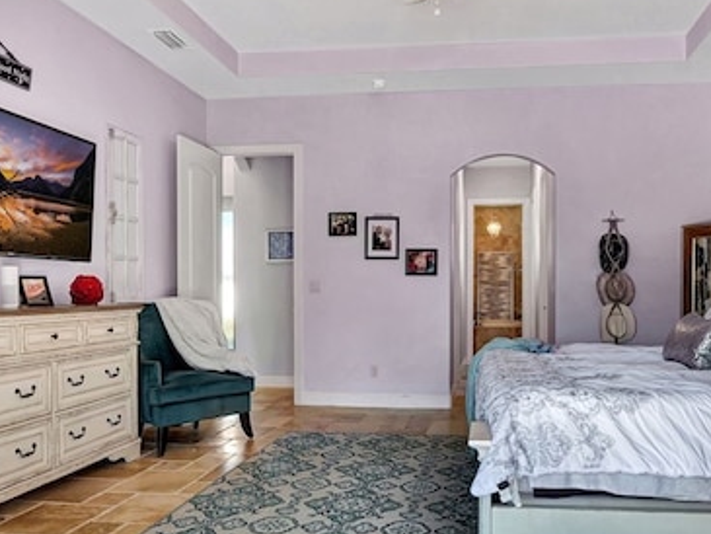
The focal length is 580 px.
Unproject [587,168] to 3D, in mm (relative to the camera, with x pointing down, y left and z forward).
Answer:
(-895, -2123, 5097)

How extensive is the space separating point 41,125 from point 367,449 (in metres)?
2.82

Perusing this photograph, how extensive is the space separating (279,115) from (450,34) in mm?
1908

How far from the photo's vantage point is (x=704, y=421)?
176cm

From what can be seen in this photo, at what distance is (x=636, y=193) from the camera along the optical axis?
16.4ft

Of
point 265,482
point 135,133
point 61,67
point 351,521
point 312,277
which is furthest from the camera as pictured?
point 312,277

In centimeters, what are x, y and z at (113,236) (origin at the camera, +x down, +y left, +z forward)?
(-21, 172, 454)

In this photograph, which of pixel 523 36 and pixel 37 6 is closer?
pixel 37 6

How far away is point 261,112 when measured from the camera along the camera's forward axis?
5843mm

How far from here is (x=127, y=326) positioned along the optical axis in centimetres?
393

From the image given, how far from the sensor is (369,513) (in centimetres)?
281

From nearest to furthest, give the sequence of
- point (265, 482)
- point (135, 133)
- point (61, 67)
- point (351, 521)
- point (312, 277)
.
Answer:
1. point (351, 521)
2. point (265, 482)
3. point (61, 67)
4. point (135, 133)
5. point (312, 277)

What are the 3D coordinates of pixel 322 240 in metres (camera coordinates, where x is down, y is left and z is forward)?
(-0.24, 0.28, 5.68)

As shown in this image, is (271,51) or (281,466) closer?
(281,466)

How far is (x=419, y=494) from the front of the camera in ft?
9.99

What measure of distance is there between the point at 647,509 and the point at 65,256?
11.9 feet

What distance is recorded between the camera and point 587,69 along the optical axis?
15.4ft

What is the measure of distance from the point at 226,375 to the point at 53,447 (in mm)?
1264

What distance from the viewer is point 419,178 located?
546 cm

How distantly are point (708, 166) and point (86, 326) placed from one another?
16.3 feet

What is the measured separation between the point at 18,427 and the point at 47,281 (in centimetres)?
110

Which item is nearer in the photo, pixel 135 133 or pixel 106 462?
pixel 106 462

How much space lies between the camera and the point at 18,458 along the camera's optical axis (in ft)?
9.93
